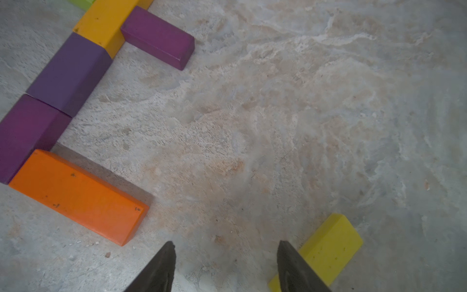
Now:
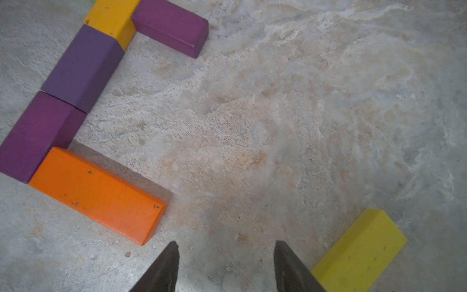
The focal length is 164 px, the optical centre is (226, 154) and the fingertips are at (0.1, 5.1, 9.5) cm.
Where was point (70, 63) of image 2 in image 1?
[58, 68]
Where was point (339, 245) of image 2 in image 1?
[306, 246]
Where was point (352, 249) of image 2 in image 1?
[316, 250]
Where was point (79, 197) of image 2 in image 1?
[61, 199]
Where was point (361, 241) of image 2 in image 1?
[324, 242]
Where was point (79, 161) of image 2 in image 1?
[62, 164]
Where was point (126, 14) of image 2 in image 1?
[115, 25]
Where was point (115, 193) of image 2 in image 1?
[97, 196]
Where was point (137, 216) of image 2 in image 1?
[118, 218]
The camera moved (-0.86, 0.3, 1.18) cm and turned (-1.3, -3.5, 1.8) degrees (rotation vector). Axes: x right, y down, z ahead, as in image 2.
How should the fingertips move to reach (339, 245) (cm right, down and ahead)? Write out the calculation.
Same point in image 1: (306, 246)
Lens distortion: small
With the camera's turn undone = (306, 246) rotated by (1.3, 3.5, -1.8) degrees = (321, 241)
Parallax in x = 321 - 339 = -18 px
Pixels from centre = 321 - 226 = 95 px
Depth = (focal length * move right - pixels from centre * move ahead) / parallax = (164 * (-0.86) - 95 * 1.18) / (-18) = (-141.04 - 112.1) / (-18) = -253.14 / (-18) = 14.1 cm
Right of the camera ≈ 9.8 cm
Down from the camera ≈ 7.3 cm
Offset = (right, down, depth) - fingertips = (9.8, 7.3, 14.1) - (0.1, 5.1, 9.5) = (9.7, 2.2, 4.6) cm
Between the fingers? no
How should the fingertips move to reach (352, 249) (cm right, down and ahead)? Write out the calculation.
Same point in image 1: (316, 250)
Lens distortion: small
With the camera's turn undone = (316, 250) rotated by (1.3, 3.5, -1.8) degrees = (331, 245)
Parallax in x = 331 - 352 = -21 px
Pixels from centre = 331 - 226 = 105 px
Depth = (focal length * move right - pixels from centre * move ahead) / parallax = (164 * (-0.86) - 105 * 1.18) / (-21) = (-141.04 - 123.9) / (-21) = -264.94 / (-21) = 12.6 cm
Right of the camera ≈ 9.8 cm
Down from the camera ≈ 6.8 cm
Offset = (right, down, depth) - fingertips = (9.8, 6.8, 12.6) - (0.1, 5.1, 9.5) = (9.7, 1.7, 3.1) cm
Between the fingers? no
